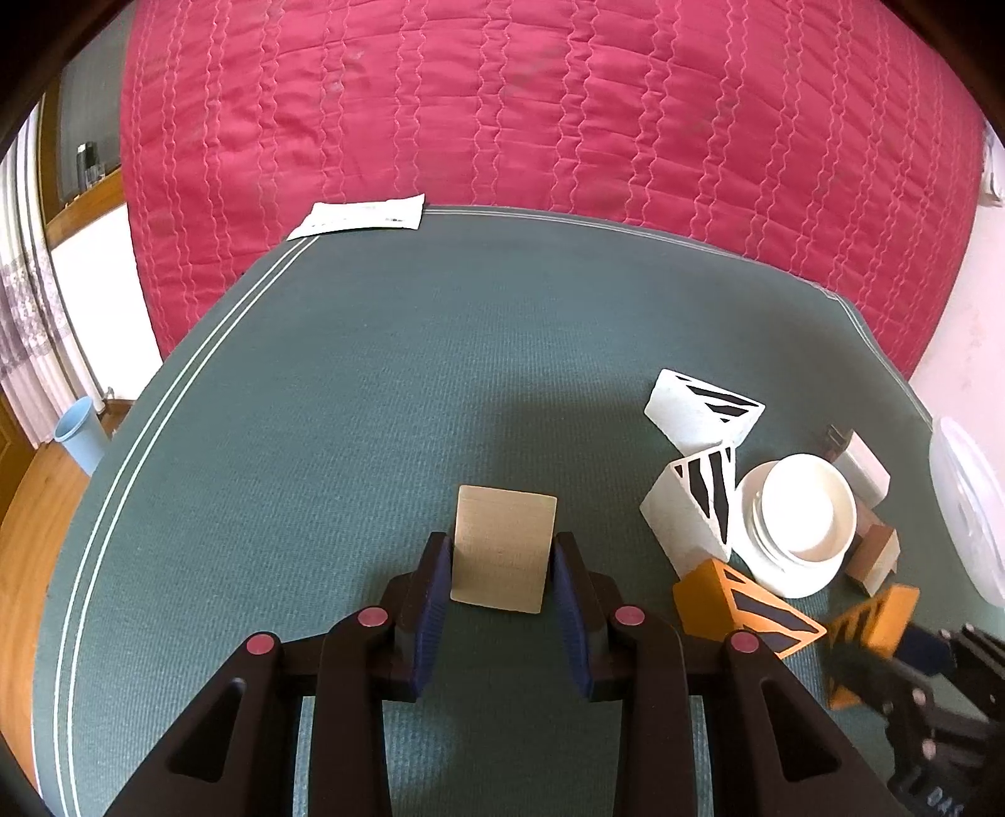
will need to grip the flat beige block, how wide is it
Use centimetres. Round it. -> 3 cm
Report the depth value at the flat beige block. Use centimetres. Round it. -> 11 cm
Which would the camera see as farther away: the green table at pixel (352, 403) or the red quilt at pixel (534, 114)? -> the red quilt
